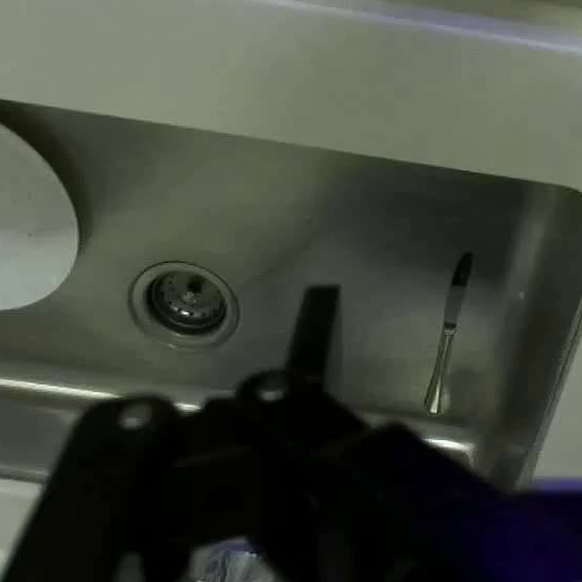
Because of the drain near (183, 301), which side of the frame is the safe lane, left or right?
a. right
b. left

a. right

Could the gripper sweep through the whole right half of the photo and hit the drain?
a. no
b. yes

a. no

